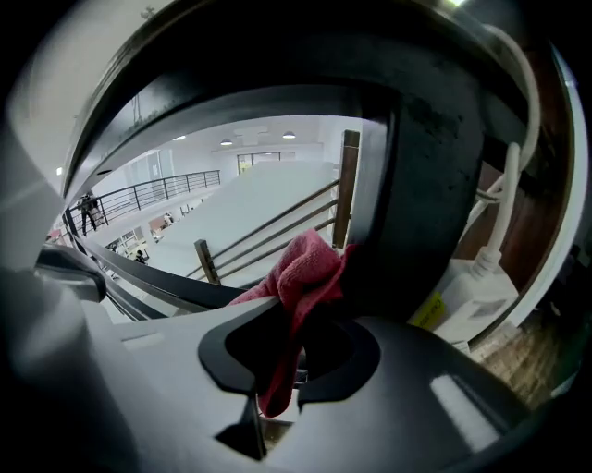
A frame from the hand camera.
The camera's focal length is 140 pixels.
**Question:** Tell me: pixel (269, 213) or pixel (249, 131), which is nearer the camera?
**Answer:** pixel (269, 213)

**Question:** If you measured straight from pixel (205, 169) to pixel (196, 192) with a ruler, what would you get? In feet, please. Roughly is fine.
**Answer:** 4

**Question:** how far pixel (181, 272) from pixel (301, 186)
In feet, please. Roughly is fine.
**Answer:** 9

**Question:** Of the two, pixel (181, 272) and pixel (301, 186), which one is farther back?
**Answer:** pixel (181, 272)

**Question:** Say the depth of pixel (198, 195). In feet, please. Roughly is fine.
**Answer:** 17

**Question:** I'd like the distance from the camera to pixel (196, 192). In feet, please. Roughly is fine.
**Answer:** 17

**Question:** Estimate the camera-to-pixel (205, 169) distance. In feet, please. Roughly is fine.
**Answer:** 18

